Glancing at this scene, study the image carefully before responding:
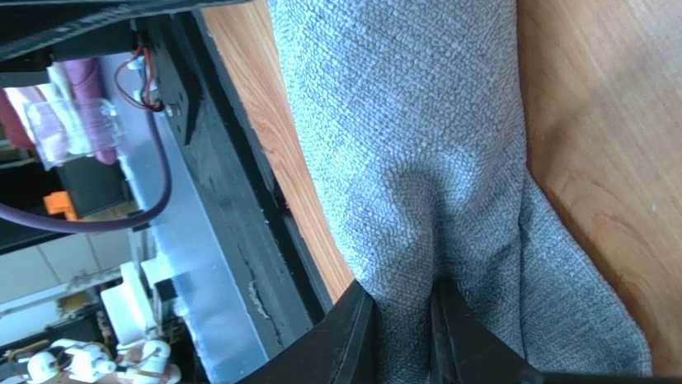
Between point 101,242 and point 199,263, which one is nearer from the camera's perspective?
point 199,263

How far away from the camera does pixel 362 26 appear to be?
103mm

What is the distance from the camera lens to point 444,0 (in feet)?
0.331

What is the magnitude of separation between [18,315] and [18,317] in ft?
0.041

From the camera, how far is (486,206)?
118 mm

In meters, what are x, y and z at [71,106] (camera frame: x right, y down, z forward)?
(-0.363, -0.114, 0.775)

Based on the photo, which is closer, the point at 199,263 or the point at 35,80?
the point at 35,80

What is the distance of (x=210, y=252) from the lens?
1.503ft

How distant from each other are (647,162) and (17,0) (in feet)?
0.411

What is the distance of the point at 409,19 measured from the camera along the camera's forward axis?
0.102 meters

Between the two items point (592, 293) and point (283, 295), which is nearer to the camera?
point (592, 293)

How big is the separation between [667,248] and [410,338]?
0.059 meters

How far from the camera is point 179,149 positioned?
447 mm

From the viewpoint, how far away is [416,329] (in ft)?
0.399

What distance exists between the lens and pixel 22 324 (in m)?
3.937

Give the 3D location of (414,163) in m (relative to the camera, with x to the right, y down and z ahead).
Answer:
(0.015, -0.006, 0.110)

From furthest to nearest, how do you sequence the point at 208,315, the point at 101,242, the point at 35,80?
the point at 101,242 → the point at 208,315 → the point at 35,80

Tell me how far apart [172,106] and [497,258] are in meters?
0.296

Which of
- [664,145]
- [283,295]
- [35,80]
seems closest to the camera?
[664,145]

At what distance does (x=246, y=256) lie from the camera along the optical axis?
36.4 cm

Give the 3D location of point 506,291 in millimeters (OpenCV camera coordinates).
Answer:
(41, 24, 127)
